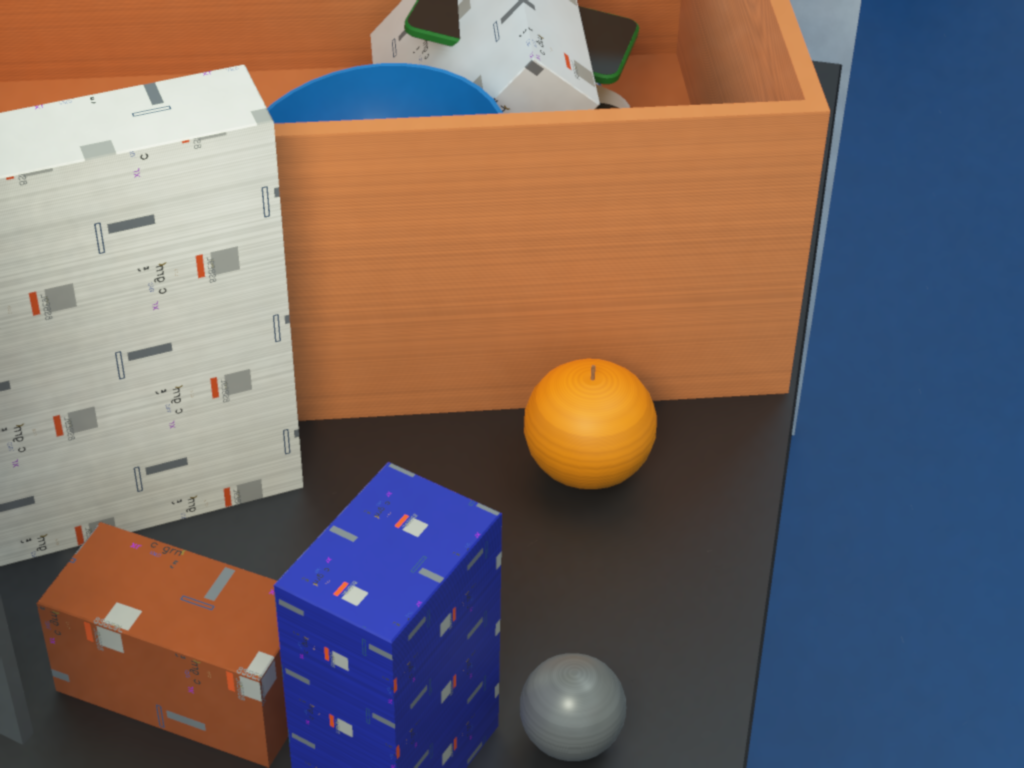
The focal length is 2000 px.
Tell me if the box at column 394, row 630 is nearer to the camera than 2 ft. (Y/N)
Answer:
N.
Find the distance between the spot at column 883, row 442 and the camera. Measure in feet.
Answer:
Approximately 7.2 ft.
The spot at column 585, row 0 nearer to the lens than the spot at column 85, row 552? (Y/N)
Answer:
N.
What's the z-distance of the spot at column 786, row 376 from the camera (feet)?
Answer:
It's about 4.2 ft away.
